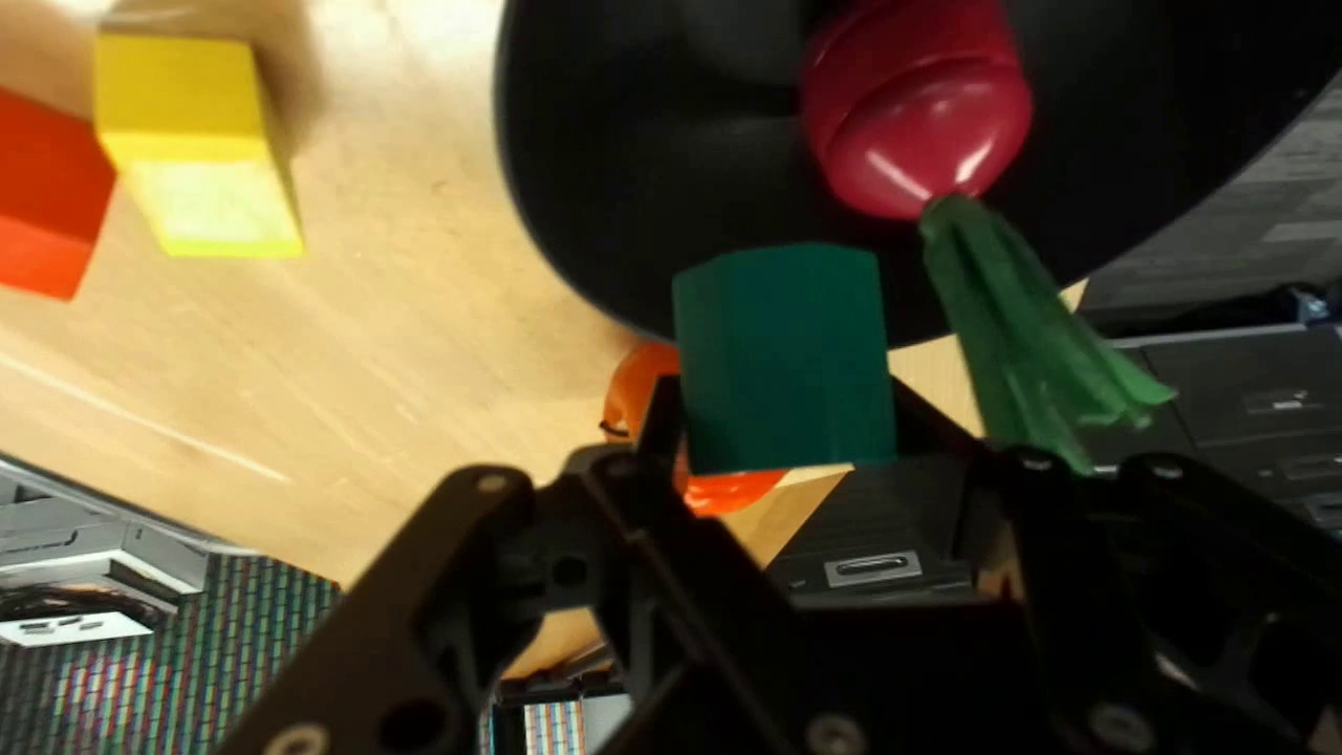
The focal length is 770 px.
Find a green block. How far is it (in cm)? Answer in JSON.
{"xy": [780, 313], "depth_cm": 14.1}
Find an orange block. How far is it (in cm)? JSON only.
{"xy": [58, 176], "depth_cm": 20.8}
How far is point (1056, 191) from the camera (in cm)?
22.4
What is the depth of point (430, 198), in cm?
24.7
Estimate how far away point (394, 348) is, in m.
0.30
